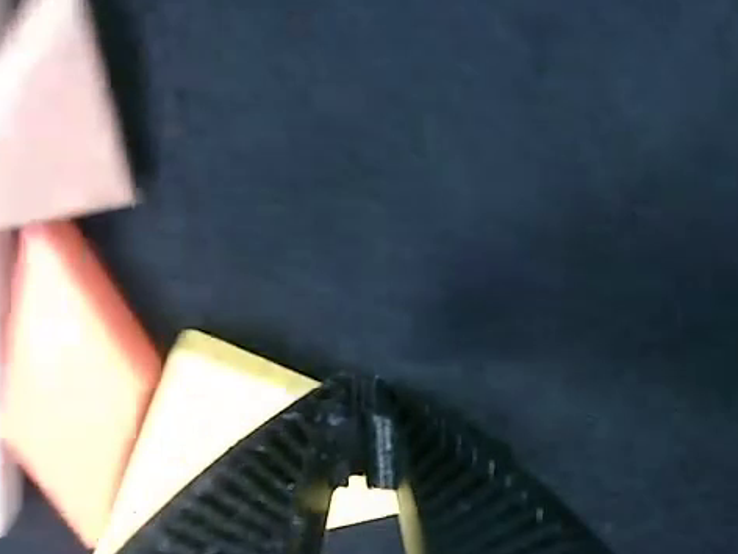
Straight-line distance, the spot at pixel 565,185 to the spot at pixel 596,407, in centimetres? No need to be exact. 4 cm
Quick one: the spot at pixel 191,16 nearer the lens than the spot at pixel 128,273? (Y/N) Y
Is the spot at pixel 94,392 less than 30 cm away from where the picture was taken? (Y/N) Y
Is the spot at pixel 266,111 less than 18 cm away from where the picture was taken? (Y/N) Y
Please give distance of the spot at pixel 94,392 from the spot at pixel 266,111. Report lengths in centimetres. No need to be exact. 6 cm
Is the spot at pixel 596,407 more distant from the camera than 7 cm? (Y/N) Y
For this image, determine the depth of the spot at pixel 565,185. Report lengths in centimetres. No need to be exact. 11 cm
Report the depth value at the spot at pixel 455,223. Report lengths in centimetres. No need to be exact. 12 cm
